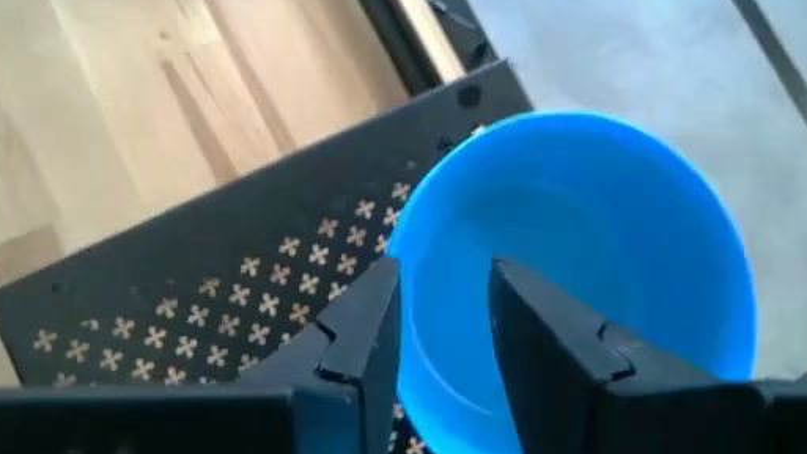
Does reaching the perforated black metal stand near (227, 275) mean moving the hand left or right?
left
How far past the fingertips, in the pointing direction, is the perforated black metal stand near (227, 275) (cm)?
7.1
